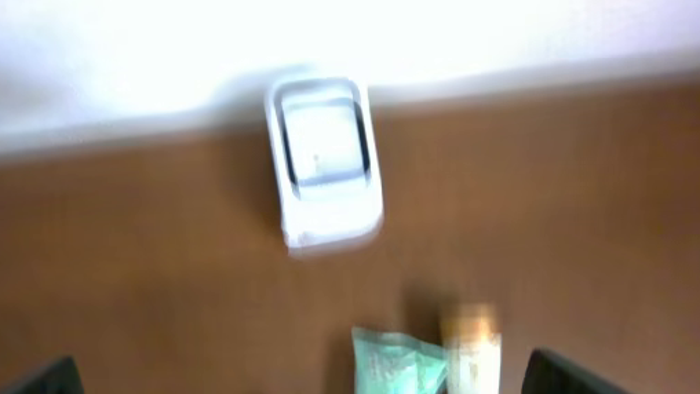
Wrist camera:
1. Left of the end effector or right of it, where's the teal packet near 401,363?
right
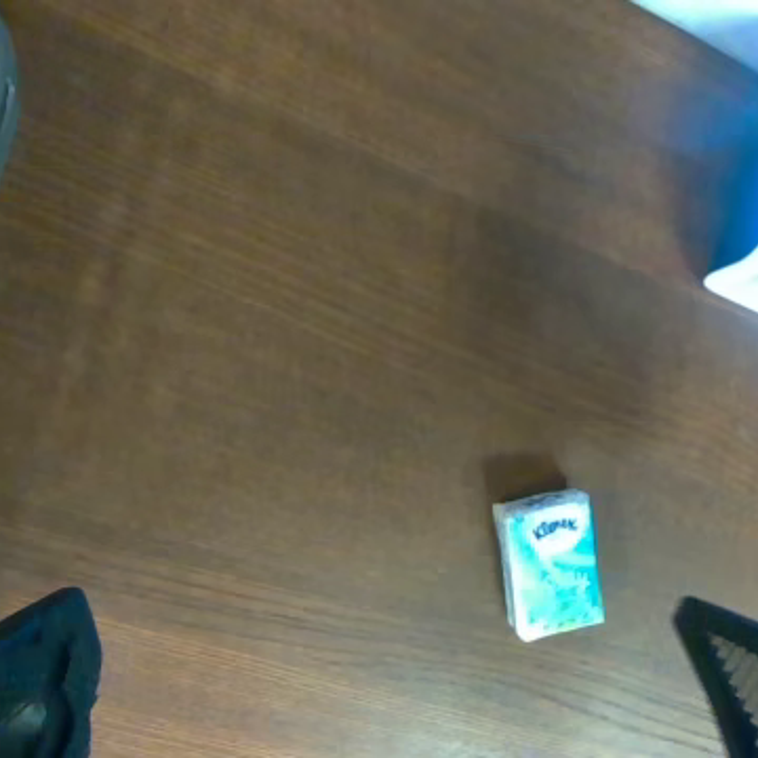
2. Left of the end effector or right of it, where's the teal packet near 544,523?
right
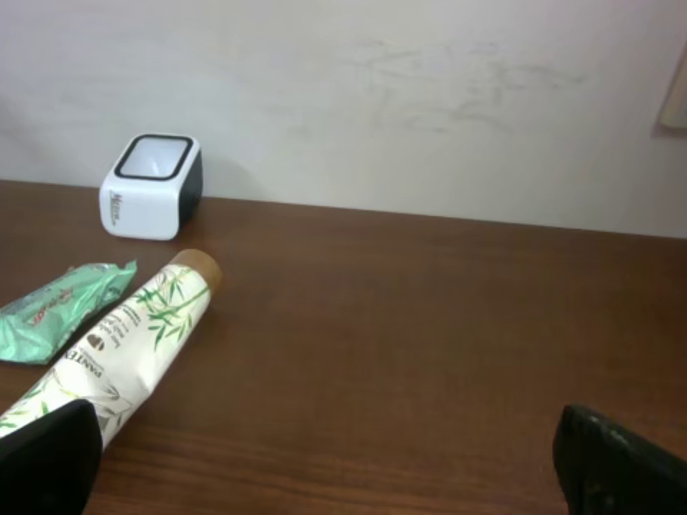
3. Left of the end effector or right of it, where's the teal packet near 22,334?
left
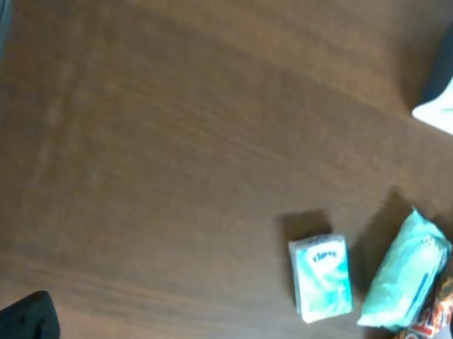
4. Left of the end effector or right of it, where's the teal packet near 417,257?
right
